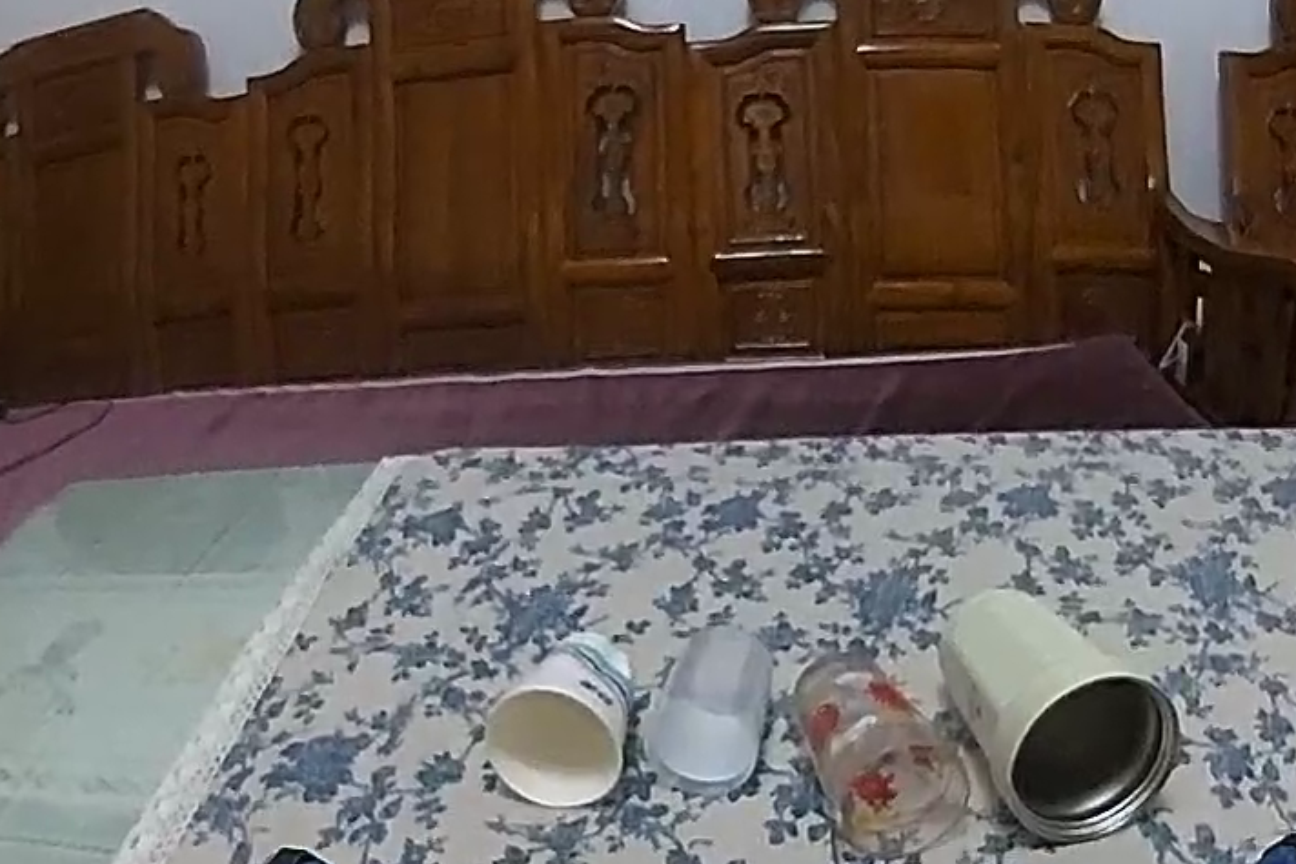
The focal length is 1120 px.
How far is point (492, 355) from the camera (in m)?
1.628
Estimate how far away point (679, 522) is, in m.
0.861
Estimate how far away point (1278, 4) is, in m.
1.499
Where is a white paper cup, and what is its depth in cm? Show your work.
Location: (554, 733)
Opposite edges: (523, 678), (619, 774)
Apparent span = √((619 - 523)² + (774 - 678)²) = 136 px
True span ≈ 6.9 cm
Depth = focal length · true span / apparent span = 1120 · 6.9 / 136 = 56.8 cm
